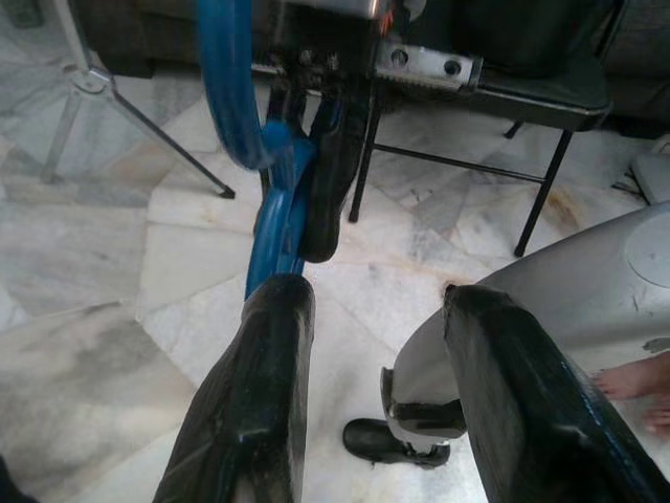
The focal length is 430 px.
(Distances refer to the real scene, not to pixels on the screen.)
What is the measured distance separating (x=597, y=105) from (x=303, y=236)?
0.76 metres

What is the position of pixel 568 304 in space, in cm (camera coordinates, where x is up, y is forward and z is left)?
(-3.1, 24.5, -13.4)

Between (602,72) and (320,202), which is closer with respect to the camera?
(320,202)

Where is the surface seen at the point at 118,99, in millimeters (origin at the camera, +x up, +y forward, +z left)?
(286, 797, 417)

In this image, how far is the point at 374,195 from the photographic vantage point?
1061 mm

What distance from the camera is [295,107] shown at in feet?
0.56

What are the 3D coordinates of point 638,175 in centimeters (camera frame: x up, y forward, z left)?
(21.6, 121.3, -86.0)

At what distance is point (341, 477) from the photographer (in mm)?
721

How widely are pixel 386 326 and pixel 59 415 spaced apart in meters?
0.62

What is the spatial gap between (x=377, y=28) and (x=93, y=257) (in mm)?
928

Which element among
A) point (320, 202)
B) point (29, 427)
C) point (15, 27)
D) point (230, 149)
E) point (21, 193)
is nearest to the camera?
point (230, 149)

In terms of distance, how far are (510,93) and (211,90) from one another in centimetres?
79.0

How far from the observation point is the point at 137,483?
699 mm

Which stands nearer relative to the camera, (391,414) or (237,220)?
(391,414)

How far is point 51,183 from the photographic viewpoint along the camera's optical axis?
3.222 ft

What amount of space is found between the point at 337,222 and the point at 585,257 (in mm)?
159

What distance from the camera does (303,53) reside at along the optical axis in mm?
156

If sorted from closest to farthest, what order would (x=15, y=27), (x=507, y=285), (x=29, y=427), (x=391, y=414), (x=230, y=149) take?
(x=230, y=149) → (x=507, y=285) → (x=391, y=414) → (x=29, y=427) → (x=15, y=27)

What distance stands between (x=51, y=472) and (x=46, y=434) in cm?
6.4

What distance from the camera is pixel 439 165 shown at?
114.4 cm

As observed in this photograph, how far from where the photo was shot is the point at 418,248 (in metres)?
0.99

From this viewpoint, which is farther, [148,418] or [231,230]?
[231,230]

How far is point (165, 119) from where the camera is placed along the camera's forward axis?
3.678 ft
